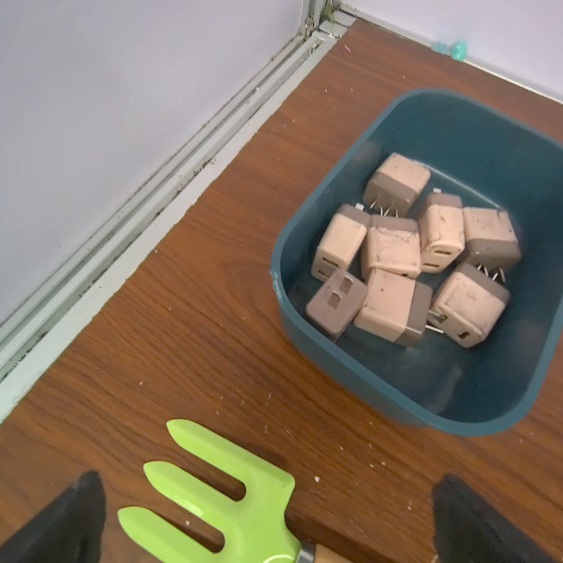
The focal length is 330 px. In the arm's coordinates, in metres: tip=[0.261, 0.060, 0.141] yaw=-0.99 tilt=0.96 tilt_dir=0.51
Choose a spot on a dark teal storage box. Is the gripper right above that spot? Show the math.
Dark teal storage box: pixel (554, 327)
Going straight down, the gripper lands at: (243, 468)
Error right in the image ~ 0.175 m
Error up in the image ~ 0.066 m
Image right, in the arm's axes = (cos(yaw), sin(yaw)) = (cos(-0.99), sin(-0.99)) = (0.549, -0.836)
Image up, in the arm's axes = (-sin(yaw), cos(yaw)) = (0.836, 0.549)
Move = error right * image right + error up * image up = 0.175 * (0.549, -0.836) + 0.066 * (0.836, 0.549) = (0.151, -0.110) m
New position = tip + move = (0.261, 0.060) + (0.151, -0.110) = (0.412, -0.050) m
Distance to move = sqrt(0.151**2 + (-0.110)**2) = 0.187 m
Lined up (within 0.02 m)? 0.187 >= 0.02, so no
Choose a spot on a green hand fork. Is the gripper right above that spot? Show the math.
Green hand fork: pixel (224, 499)
Going straight down, the gripper lands at: (243, 468)
Error right in the image ~ -0.011 m
Error up in the image ~ -0.015 m
Image right, in the arm's axes = (cos(yaw), sin(yaw)) = (cos(-0.99), sin(-0.99)) = (0.549, -0.836)
Image up, in the arm's axes = (-sin(yaw), cos(yaw)) = (0.836, 0.549)
Move = error right * image right + error up * image up = -0.011 * (0.549, -0.836) + (-0.015) * (0.836, 0.549) = (-0.019, 0.001) m
New position = tip + move = (0.261, 0.060) + (-0.019, 0.001) = (0.242, 0.061) m
Distance to move = sqrt((-0.019)**2 + 0.001**2) = 0.019 m
Lined up (within 0.02 m)? 0.019 < 0.02, so yes
